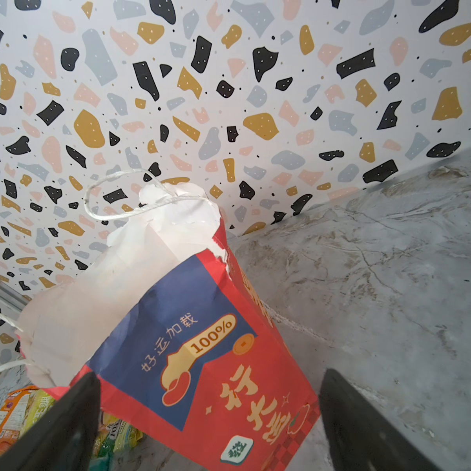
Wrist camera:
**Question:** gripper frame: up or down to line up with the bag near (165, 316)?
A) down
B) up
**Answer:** A)

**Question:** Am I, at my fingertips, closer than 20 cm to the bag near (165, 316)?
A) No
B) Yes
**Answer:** B)

